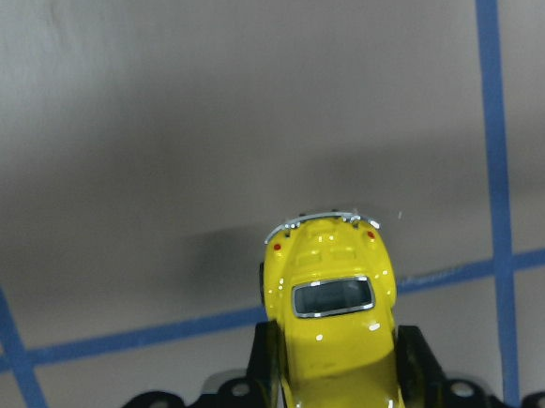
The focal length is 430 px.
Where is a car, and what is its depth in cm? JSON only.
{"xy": [328, 284], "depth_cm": 14.0}
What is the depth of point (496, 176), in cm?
20.8
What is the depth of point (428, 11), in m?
0.187
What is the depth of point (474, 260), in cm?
21.7
